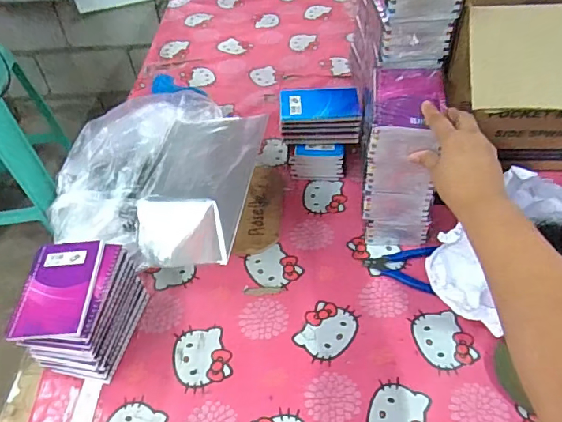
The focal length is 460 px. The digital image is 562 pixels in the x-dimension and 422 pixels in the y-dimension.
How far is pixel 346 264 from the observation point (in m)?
0.687

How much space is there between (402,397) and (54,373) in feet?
1.460

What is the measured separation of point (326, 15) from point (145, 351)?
0.940m

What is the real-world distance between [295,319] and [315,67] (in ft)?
1.997

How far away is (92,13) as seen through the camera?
1.770 metres

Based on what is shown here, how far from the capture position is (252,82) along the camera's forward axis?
3.273 feet

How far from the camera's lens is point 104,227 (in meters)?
0.661

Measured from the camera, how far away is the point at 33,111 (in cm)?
207.2

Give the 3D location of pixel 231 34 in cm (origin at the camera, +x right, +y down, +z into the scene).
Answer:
(-12.2, -43.6, 112.8)

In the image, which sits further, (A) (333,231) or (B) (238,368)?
(A) (333,231)

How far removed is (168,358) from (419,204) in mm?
398

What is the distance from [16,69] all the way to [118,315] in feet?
4.087

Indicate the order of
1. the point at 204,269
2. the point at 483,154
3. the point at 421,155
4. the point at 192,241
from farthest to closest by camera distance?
the point at 204,269 → the point at 192,241 → the point at 421,155 → the point at 483,154

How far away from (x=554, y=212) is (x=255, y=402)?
501 mm

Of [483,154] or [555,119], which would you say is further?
[555,119]

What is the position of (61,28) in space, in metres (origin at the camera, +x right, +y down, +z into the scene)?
(-0.876, -0.725, 1.820)

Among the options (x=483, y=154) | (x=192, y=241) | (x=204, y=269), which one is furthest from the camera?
(x=204, y=269)

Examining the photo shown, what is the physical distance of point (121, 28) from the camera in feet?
6.076

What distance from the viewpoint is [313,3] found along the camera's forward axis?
1.220 metres

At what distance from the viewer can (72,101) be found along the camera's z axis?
202.7 cm

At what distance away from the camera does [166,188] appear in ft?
2.187

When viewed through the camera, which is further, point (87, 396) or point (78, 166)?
point (78, 166)

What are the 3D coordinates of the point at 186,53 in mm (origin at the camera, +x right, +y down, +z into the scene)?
(-223, -373, 1081)
